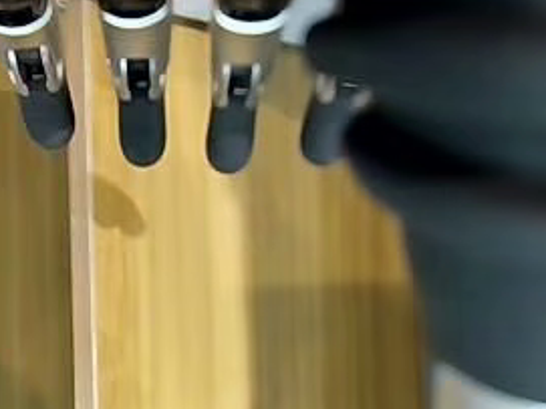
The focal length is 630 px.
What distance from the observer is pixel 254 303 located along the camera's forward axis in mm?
242

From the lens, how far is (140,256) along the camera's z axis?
217 millimetres

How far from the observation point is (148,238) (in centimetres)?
22.1

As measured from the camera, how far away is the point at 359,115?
0.224ft
